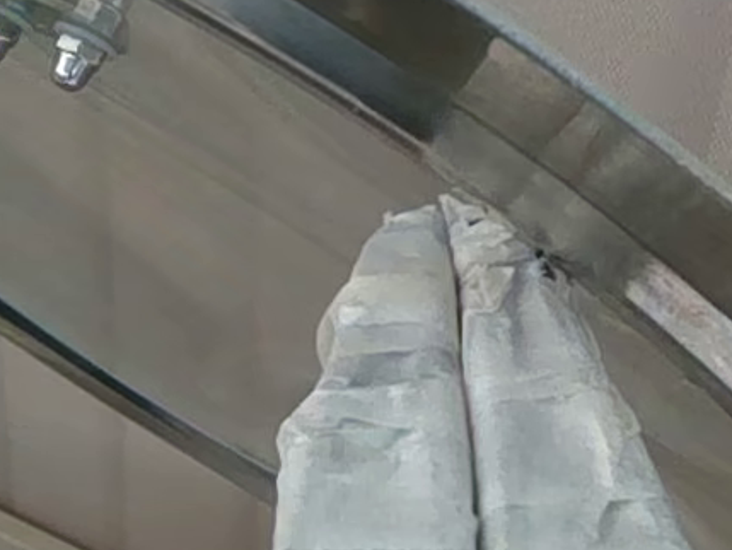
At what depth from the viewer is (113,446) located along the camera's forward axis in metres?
0.520

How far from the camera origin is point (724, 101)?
1.043 ft

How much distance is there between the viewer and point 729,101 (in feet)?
1.041

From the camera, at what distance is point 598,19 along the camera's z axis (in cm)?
32.8

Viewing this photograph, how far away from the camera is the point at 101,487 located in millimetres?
536
